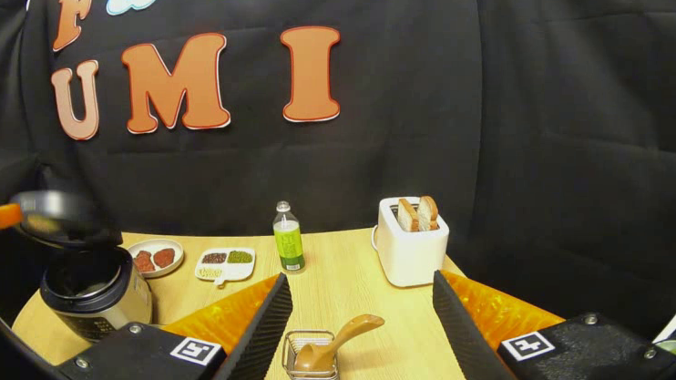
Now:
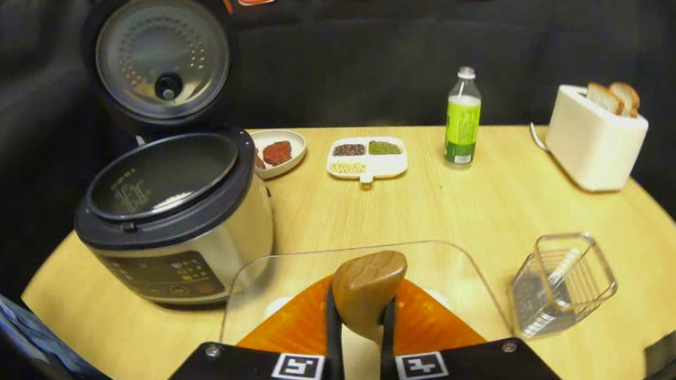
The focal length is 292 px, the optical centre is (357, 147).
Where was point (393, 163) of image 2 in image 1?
[242, 270]
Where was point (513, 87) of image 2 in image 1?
[358, 194]
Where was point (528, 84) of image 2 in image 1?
[374, 188]
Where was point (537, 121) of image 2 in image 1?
hidden
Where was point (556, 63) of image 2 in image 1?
[394, 168]
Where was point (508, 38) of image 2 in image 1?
[345, 154]
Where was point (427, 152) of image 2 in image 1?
[273, 259]
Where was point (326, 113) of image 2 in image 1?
[202, 224]
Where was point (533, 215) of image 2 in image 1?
[340, 309]
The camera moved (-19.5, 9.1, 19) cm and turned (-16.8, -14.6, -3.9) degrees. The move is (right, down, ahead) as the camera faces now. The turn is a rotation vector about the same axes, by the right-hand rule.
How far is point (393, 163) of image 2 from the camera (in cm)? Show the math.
Same point in image 1: (242, 270)
Lens distortion: too large to triangulate
Depth by eye ≈ 56.8 cm
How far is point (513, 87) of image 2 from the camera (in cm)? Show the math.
Same point in image 1: (358, 194)
Lens distortion: too large to triangulate
Depth by eye ≈ 68.0 cm
